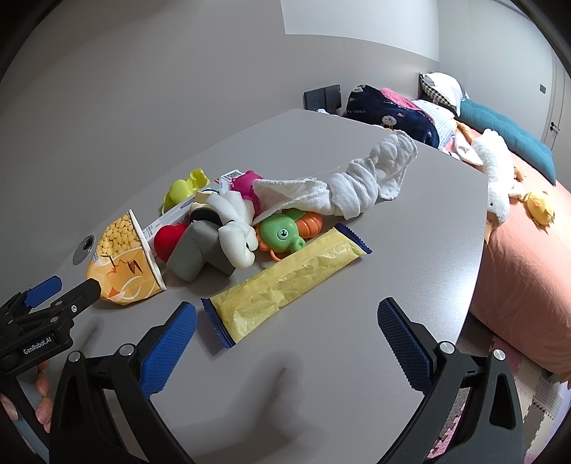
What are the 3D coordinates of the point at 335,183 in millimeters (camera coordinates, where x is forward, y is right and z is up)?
(208, 48, 56)

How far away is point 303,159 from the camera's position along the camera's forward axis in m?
0.33

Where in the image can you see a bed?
(518,250)

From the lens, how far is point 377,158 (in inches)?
8.15

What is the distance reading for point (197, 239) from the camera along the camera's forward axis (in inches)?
7.26

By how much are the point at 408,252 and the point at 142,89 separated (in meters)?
0.46

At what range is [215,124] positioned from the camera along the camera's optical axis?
39.7cm

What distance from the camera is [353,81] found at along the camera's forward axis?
2.061ft

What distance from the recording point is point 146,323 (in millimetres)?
177

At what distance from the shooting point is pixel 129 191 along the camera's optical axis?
328mm

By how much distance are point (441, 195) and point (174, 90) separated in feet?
1.55

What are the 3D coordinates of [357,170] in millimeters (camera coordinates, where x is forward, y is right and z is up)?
(212, 74, 73)

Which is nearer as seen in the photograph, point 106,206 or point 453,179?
point 453,179

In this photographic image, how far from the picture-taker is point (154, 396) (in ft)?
0.42

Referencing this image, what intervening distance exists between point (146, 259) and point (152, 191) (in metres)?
0.20

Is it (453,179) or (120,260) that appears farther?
(453,179)

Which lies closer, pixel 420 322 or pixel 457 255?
pixel 420 322

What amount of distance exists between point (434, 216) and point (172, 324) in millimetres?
283
